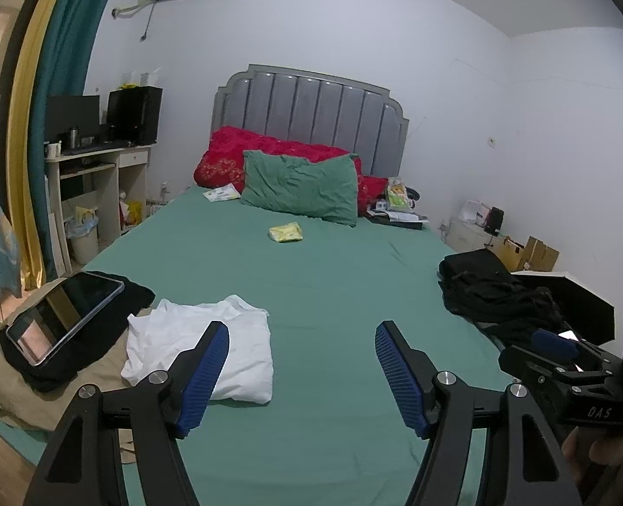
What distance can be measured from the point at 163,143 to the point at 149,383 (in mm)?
2181

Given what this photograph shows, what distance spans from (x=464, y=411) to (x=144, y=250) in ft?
2.855

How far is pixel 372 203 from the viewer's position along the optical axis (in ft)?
4.992

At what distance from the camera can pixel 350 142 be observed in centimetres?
184.9

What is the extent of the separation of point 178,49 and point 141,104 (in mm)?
589

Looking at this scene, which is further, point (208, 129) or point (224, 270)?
point (208, 129)

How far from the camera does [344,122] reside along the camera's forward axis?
1784mm

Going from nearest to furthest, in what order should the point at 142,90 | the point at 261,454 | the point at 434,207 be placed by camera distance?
the point at 261,454 < the point at 142,90 < the point at 434,207

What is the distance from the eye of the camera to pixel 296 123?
1.765m

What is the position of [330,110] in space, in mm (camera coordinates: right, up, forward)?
(143, 1034, 1737)

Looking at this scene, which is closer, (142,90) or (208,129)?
(142,90)

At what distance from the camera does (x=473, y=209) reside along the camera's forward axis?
7.073ft

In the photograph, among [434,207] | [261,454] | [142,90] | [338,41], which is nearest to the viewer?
[261,454]

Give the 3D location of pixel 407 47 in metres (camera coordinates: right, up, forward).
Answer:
(0.792, 1.653, 1.582)

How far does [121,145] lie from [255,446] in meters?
1.812

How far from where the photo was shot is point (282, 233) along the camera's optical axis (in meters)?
0.981

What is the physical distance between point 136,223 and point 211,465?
6.289 ft

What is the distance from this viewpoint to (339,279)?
78.8cm

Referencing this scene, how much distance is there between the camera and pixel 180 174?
185.3 centimetres

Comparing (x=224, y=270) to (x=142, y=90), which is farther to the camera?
(x=142, y=90)

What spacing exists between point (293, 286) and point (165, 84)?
1.944 meters

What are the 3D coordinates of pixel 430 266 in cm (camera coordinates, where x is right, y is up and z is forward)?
(47.8, -5.4, 99.7)

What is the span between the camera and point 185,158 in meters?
1.807
